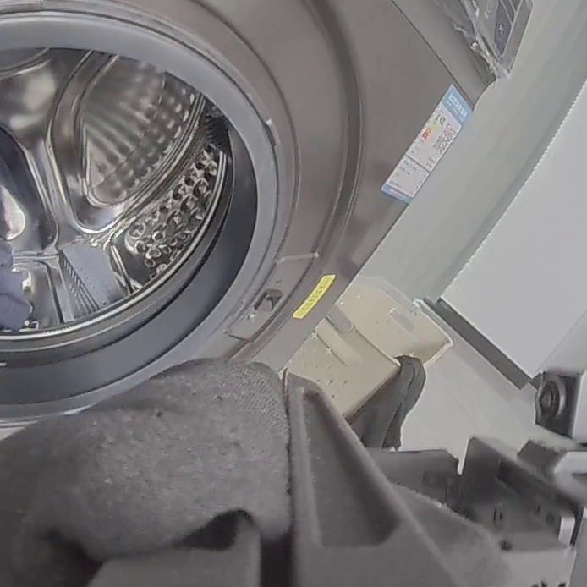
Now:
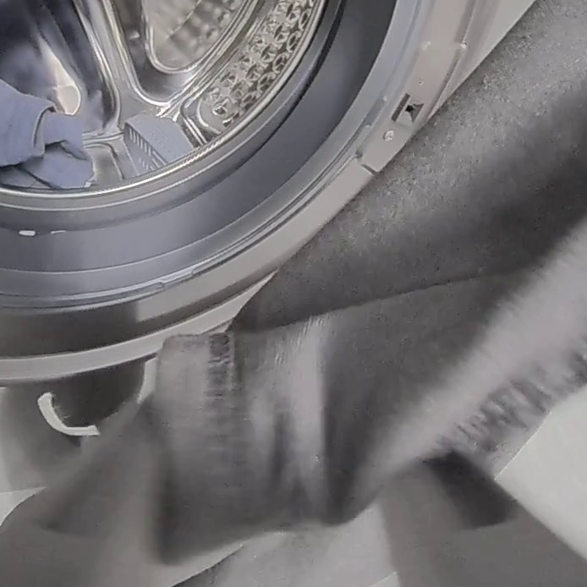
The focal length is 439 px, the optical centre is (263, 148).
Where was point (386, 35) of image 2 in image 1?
[243, 263]
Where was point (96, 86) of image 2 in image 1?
[37, 215]
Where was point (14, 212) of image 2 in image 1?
out of view
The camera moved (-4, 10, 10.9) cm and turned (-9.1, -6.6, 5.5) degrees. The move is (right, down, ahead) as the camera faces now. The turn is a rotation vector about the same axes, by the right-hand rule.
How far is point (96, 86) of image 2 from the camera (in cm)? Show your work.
In image 1: (37, 215)
Lens distortion: too large to triangulate
Estimated depth ≈ 49.1 cm
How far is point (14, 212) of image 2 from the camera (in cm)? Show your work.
In image 1: out of view, so can't triangulate
Estimated depth ≈ 25.1 cm
